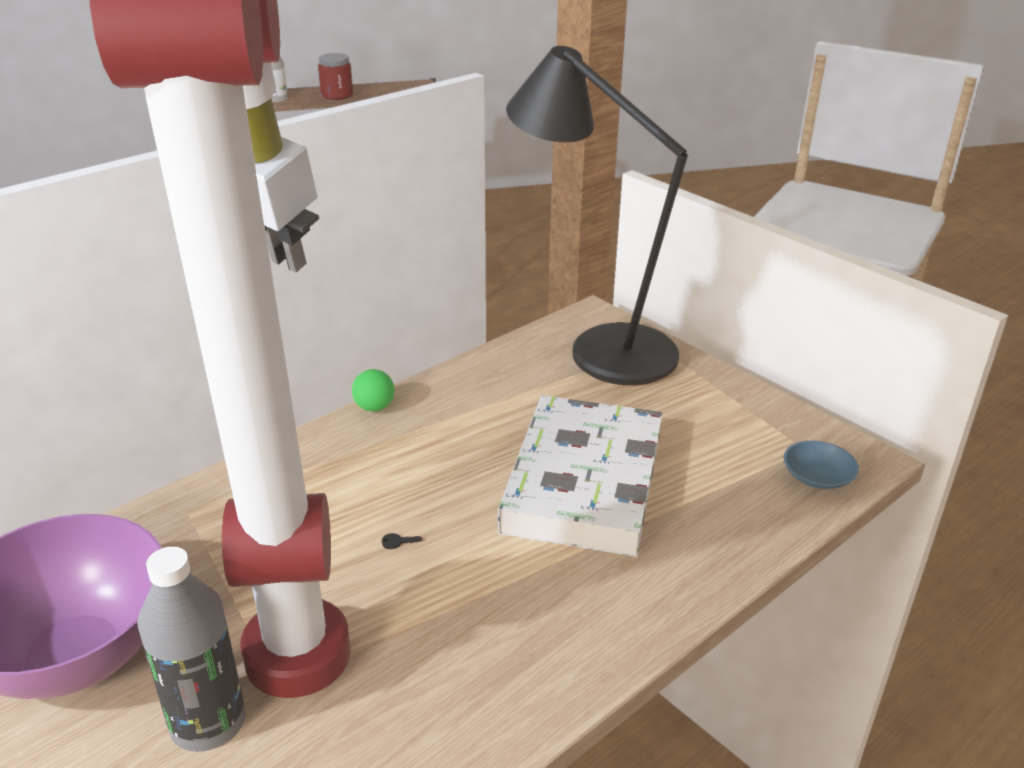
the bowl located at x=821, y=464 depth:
1.16 m
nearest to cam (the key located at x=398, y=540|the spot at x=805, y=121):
The key located at x=398, y=540
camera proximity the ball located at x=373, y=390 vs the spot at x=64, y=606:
The spot at x=64, y=606
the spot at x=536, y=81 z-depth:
1.23 m
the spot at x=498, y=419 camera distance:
1.24 m
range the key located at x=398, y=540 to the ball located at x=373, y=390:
0.24 m
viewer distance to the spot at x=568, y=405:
1.20 m
